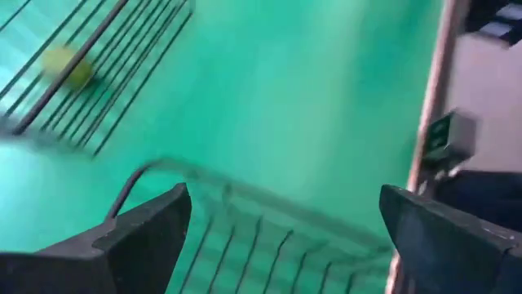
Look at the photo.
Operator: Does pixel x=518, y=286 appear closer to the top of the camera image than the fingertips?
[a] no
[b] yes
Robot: [a]
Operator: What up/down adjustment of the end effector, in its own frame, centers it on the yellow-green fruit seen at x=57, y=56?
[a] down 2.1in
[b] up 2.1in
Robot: [b]
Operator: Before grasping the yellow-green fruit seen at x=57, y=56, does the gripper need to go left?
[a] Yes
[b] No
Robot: [a]
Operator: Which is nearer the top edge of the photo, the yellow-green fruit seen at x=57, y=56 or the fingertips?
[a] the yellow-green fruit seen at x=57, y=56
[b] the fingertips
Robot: [a]
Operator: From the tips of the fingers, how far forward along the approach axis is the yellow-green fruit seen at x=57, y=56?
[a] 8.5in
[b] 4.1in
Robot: [a]
